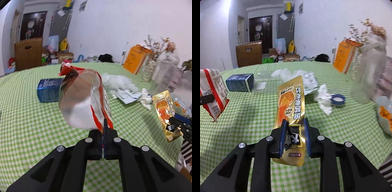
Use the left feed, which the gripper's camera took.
For this image, determine the depth of the red-and-white snack bag at (81, 100). Answer in inches. Just the number.
Answer:
3.6
Is the spot at (124, 32) nearer the camera than the blue carton at (49, 90), or is it the reverse?
Answer:
blue carton at (49, 90)
how far apart the spot at (124, 32) and the red-and-white snack bag at (81, 100)
Answer in inches. Just the number.
Answer:
42.6
What's farther from the viewpoint: the spot at (38, 53) or the spot at (110, 51)?
Answer:
spot at (110, 51)
What is the depth value of the spot at (29, 76)? Answer in inches. Just the number.
Answer:
14.9
